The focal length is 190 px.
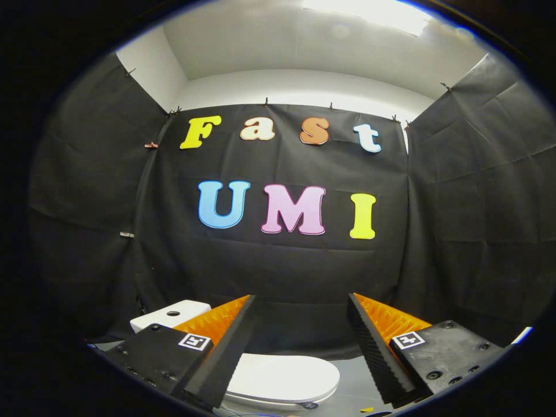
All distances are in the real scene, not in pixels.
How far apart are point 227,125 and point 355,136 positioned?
1.01 m

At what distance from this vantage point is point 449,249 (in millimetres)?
628

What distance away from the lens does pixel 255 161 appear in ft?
3.97

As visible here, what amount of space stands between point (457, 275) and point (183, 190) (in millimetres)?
1661

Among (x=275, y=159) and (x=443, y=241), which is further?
(x=275, y=159)

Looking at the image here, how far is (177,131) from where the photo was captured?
1.39 meters

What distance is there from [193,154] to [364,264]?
1425 mm

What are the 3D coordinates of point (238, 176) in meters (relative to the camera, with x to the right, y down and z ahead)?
(-0.250, -0.228, 1.169)

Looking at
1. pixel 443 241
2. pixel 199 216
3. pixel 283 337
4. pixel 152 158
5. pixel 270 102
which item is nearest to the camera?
pixel 443 241

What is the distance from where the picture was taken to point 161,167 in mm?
1253

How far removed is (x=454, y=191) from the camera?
0.67m

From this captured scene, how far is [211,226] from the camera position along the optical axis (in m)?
1.06

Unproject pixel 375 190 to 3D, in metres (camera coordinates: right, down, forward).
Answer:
(0.592, -0.136, 1.058)

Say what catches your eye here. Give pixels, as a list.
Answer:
- small yellow scrap (367, 409)
- white tank (169, 315)
- pale grey floor (354, 383)

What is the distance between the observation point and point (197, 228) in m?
1.07

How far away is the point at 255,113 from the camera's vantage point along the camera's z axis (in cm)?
140.8

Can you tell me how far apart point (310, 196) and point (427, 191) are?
2.404 ft
